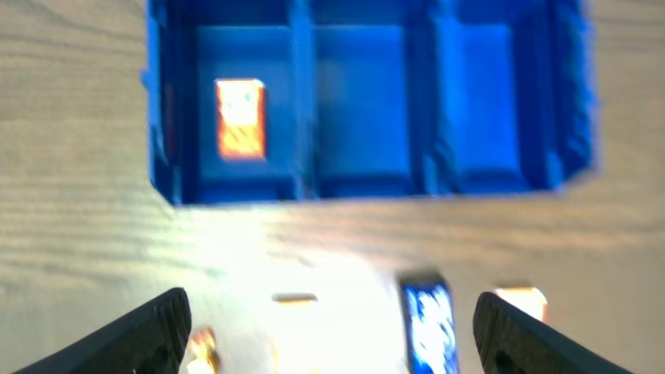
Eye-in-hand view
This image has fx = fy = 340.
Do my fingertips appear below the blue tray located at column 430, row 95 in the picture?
yes
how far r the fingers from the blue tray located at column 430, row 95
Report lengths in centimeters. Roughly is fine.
20
